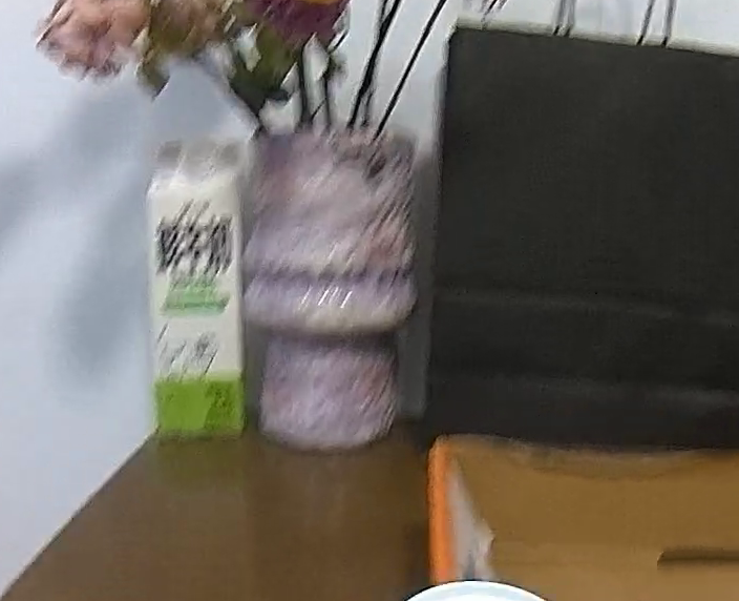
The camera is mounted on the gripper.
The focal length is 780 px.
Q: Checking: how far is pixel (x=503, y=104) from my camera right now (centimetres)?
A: 55.0
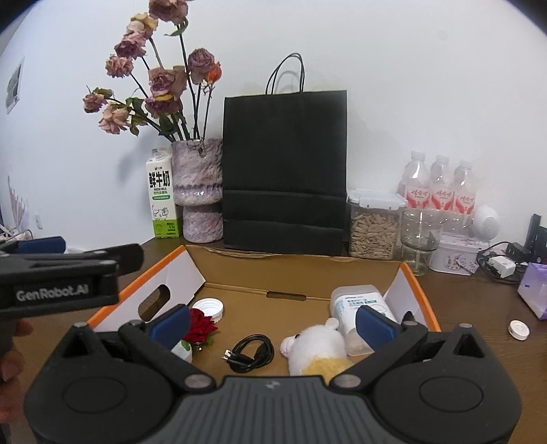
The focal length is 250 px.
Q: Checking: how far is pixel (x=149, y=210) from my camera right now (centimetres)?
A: 73.9
